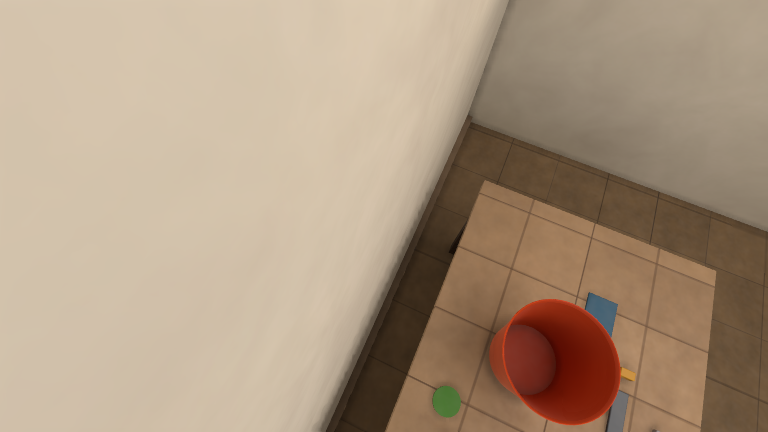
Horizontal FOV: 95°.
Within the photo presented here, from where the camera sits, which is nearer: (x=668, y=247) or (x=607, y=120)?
(x=607, y=120)

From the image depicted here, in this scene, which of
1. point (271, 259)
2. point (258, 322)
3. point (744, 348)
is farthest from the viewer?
point (744, 348)

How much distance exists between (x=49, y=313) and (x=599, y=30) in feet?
7.004

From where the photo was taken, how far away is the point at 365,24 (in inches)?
10.31

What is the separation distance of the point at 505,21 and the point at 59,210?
2.130 m

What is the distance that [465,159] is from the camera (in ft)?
8.133

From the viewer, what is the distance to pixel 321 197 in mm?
324

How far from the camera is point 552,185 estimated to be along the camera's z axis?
94.92 inches

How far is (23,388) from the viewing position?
0.120 metres

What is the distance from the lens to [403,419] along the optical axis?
1.192 metres

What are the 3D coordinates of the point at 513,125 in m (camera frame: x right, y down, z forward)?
(0.894, -0.625, 2.449)

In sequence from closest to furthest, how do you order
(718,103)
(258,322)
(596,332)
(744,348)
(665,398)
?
(258,322) < (596,332) < (665,398) < (718,103) < (744,348)

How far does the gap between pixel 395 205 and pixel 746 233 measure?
2750 millimetres

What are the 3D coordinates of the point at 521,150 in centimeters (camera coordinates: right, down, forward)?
(97.4, -46.4, 251.3)

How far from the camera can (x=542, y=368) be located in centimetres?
125.2

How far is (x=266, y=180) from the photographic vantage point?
21.7 centimetres

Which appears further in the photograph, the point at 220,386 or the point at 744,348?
the point at 744,348

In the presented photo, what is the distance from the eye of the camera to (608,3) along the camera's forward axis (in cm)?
156.9

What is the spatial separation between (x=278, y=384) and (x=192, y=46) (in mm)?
435

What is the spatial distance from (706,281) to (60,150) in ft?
6.172

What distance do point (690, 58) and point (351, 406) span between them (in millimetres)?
2359

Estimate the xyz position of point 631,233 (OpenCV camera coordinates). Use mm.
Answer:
(1596, 113, 2287)

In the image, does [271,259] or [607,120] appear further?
[607,120]
